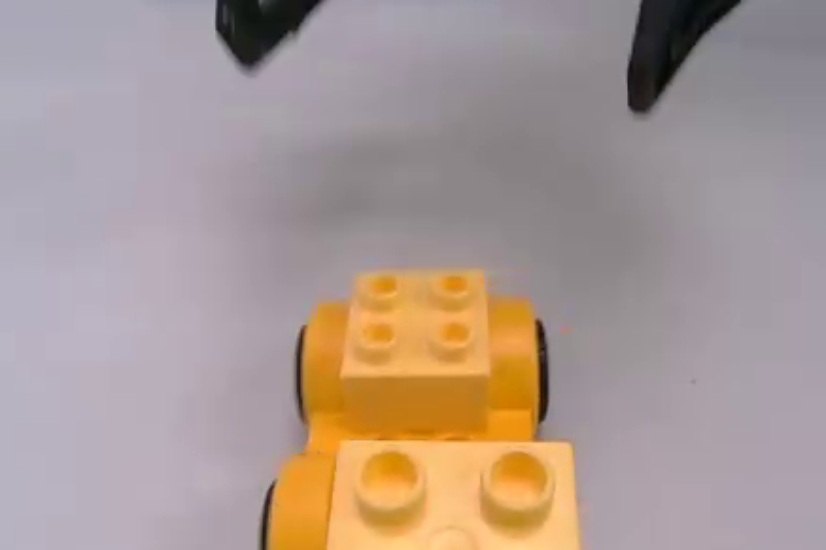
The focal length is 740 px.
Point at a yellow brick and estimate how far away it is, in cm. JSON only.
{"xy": [414, 358], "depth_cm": 16.0}
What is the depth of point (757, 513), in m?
0.176
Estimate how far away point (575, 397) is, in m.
0.202
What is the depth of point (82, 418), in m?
0.200
